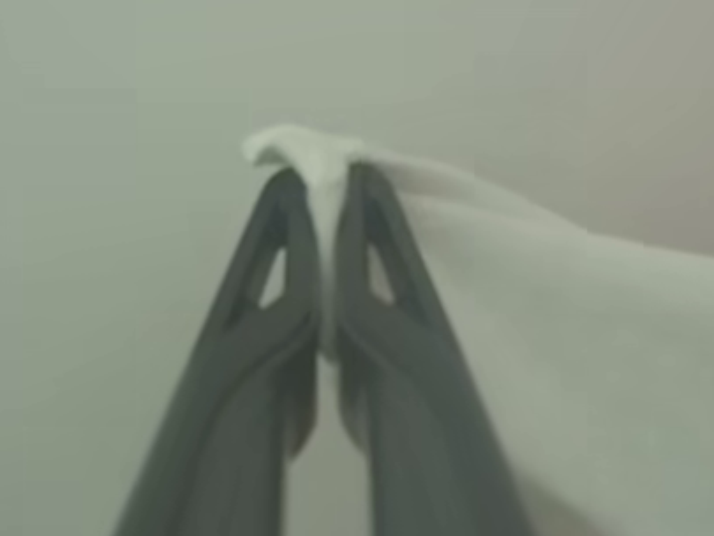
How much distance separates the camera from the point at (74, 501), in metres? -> 0.329
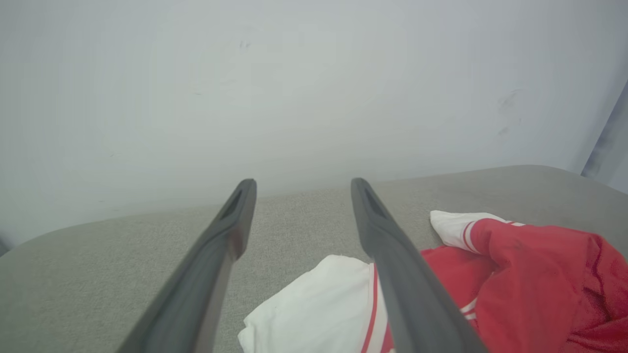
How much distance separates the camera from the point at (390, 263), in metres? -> 0.067
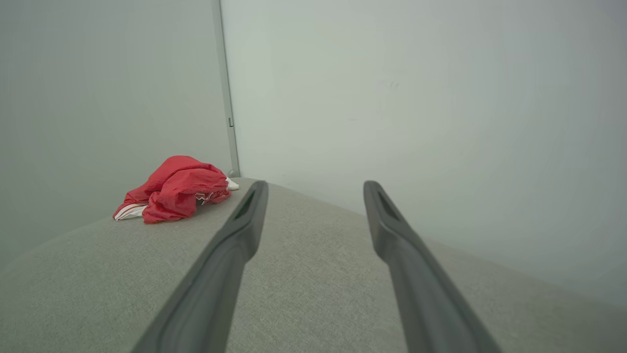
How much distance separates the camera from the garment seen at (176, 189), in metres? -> 0.413
